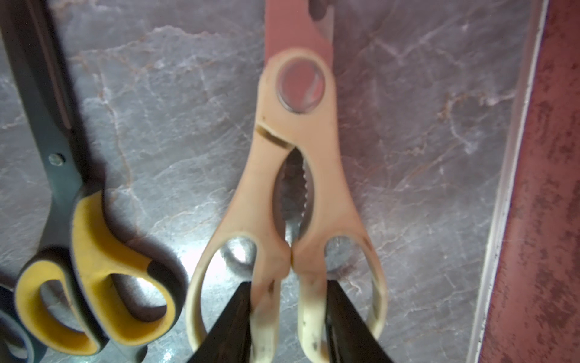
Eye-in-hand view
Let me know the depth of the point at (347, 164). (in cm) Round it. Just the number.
9
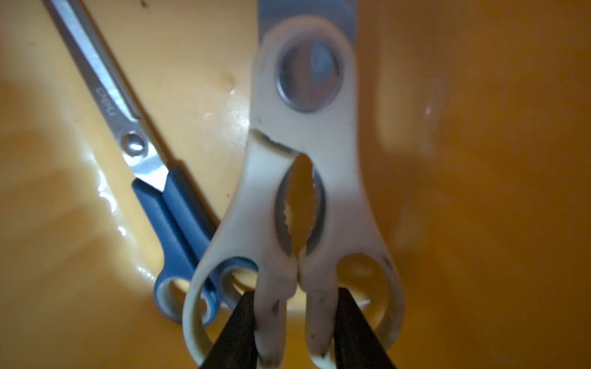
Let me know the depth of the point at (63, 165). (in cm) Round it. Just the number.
10
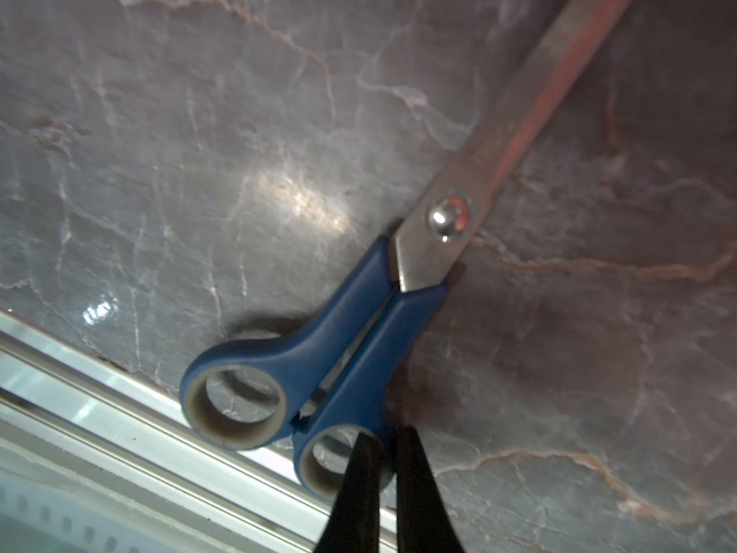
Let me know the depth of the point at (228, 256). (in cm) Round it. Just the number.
9
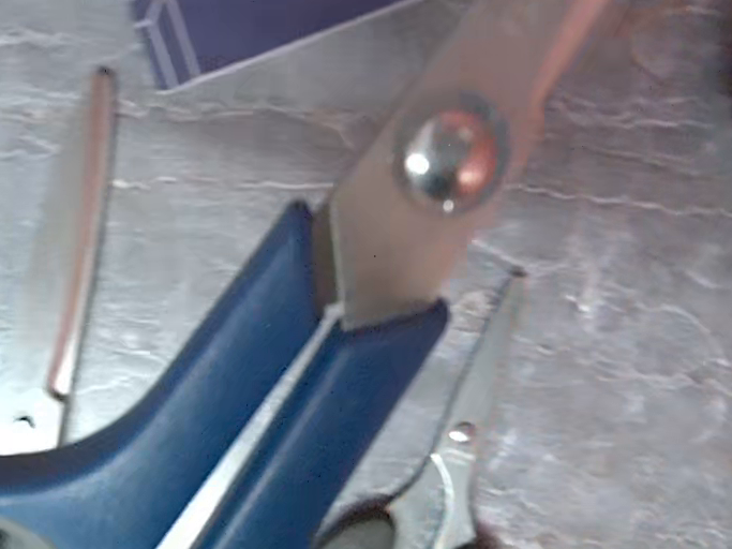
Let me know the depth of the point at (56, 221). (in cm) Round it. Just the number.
17
